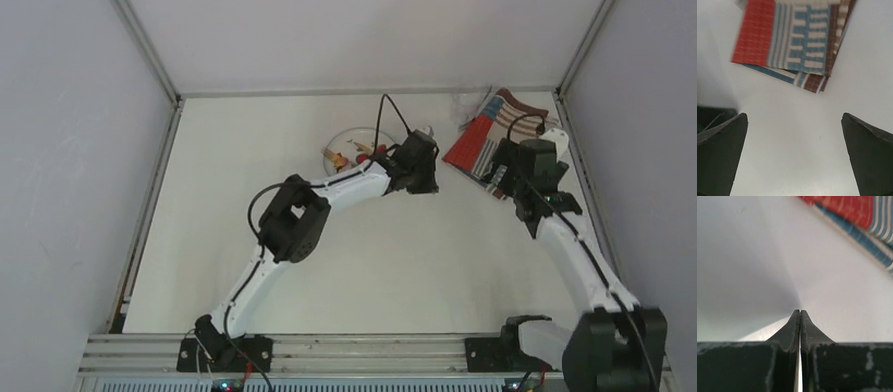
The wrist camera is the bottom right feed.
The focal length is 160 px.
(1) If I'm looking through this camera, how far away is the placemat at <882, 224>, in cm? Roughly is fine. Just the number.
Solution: 16
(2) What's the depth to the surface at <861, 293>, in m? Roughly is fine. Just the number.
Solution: 0.19
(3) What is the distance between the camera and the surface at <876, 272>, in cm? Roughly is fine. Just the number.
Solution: 19
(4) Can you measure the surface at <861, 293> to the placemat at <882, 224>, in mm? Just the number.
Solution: 79
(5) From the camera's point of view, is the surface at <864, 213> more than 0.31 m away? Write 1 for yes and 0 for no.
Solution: 0
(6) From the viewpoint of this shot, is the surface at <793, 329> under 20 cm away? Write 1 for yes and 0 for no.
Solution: 1
